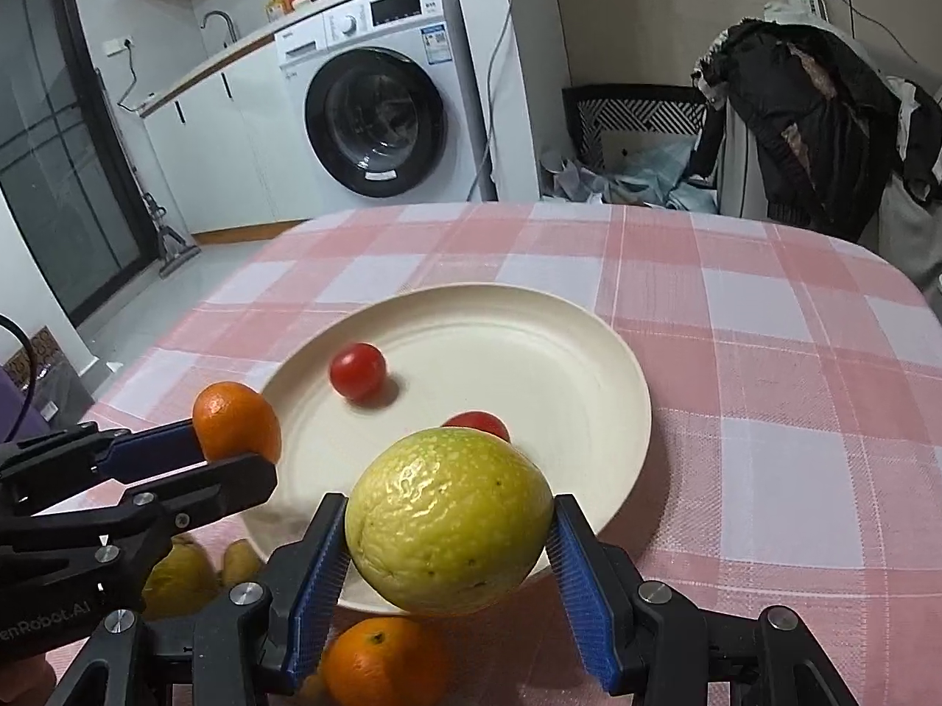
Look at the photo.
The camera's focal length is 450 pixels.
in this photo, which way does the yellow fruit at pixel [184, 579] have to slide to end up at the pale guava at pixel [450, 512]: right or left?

right

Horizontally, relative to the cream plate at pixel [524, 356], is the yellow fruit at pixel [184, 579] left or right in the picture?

left

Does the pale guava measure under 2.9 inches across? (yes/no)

yes

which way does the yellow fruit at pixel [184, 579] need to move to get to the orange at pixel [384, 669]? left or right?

right

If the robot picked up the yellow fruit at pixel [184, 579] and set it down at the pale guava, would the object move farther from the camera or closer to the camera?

closer

